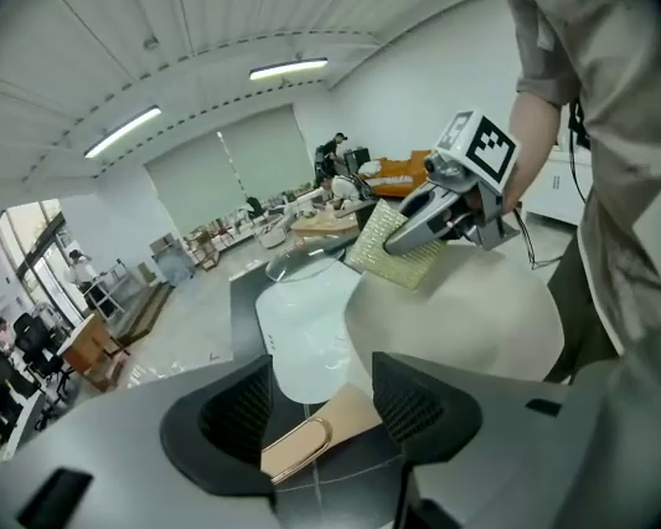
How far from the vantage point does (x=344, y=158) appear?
145.76 inches

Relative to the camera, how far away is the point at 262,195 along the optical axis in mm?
3918

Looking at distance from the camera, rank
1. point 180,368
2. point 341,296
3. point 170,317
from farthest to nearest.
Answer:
point 170,317
point 180,368
point 341,296

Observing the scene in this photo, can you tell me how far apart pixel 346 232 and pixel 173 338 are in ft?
7.830

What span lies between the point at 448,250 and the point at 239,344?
0.504 m

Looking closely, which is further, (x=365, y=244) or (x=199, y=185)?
(x=199, y=185)

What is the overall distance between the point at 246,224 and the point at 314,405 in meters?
4.158

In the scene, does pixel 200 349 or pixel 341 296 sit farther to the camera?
pixel 200 349

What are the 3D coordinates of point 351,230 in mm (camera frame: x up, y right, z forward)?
(305, 188, 1657)

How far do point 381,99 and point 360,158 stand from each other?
4.077ft

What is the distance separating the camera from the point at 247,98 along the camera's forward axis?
2.801 metres

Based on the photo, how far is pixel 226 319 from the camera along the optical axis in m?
1.897

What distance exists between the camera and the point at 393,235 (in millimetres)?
216

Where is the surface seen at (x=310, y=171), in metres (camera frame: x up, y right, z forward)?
(2.220, -0.467, 4.224)

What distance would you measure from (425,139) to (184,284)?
4.997m

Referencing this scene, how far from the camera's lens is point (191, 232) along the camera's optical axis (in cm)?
341.3

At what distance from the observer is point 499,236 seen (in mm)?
187

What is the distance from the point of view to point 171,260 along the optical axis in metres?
2.911

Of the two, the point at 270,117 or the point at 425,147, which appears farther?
the point at 270,117

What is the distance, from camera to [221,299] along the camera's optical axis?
2.257 meters

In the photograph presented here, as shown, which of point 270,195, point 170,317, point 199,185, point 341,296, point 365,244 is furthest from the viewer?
point 270,195

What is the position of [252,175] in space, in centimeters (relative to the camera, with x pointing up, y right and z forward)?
(191.4, -167.0, 364.1)

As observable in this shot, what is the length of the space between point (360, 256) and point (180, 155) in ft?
14.534
